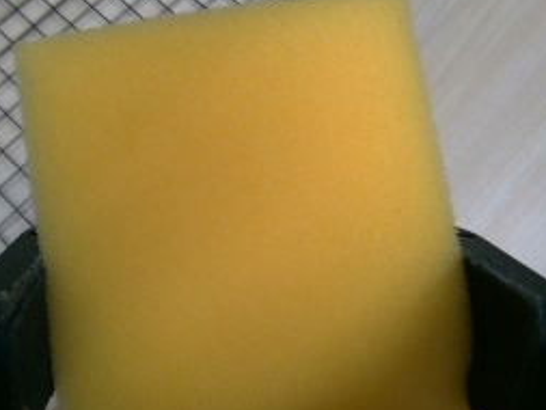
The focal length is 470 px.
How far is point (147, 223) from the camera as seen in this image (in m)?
0.07

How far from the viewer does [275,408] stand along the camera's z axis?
2.95 inches

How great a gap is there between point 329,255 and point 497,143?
188 mm

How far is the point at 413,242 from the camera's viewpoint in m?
0.08

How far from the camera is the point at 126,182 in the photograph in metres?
0.07

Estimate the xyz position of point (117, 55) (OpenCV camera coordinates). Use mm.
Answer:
(-26, -25, 74)

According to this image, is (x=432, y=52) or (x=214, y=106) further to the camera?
(x=432, y=52)

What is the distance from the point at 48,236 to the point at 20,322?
0.051 feet

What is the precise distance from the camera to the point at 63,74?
0.07 meters

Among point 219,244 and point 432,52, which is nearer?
point 219,244

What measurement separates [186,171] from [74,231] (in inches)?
0.83

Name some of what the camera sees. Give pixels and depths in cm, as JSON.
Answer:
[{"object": "sponge", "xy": [242, 238], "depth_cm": 7.5}]

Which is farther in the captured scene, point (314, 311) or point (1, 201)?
point (1, 201)

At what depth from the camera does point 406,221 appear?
0.08 meters

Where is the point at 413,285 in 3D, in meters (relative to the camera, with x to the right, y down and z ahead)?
(0.023, 0.013, 0.081)

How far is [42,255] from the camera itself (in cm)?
7.5

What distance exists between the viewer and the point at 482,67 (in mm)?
244

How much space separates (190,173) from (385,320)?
0.04 m
